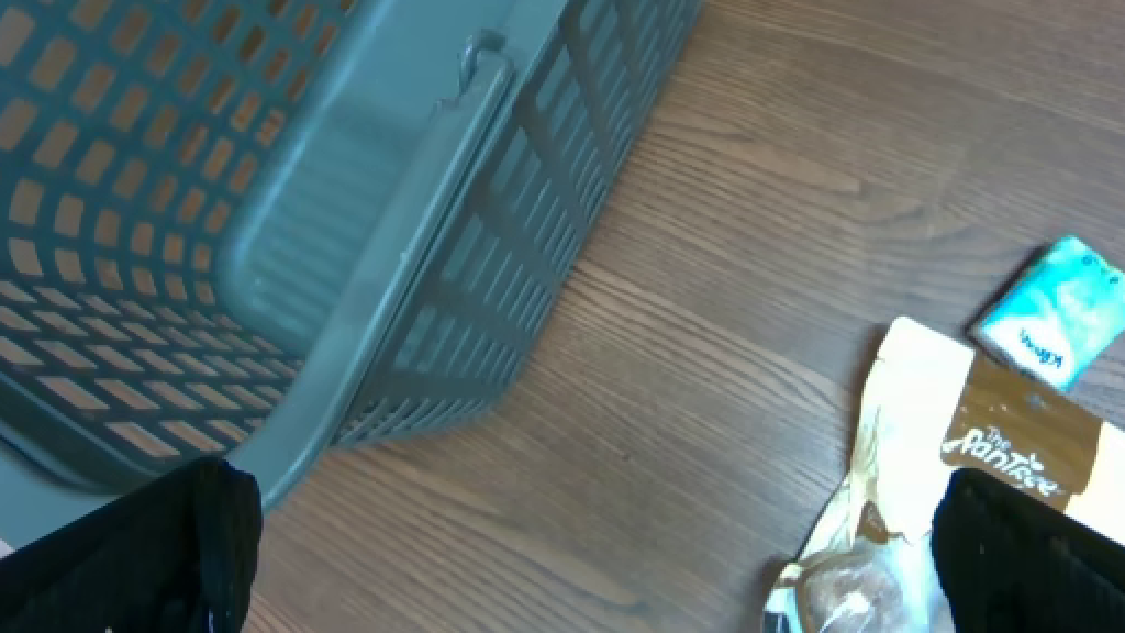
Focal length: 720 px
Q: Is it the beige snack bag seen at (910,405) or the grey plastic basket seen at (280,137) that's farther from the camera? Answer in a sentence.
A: Of the two, the beige snack bag seen at (910,405) and the grey plastic basket seen at (280,137), the farther is the grey plastic basket.
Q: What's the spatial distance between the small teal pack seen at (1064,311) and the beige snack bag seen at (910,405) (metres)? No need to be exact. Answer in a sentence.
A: The distance of the small teal pack seen at (1064,311) from the beige snack bag seen at (910,405) is about 0.10 m.
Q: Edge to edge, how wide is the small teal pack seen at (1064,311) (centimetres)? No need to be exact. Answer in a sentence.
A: For the small teal pack seen at (1064,311), the width is 8 cm.
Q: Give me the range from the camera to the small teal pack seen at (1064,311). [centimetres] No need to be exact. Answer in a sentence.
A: The range from the camera to the small teal pack seen at (1064,311) is 38 cm.
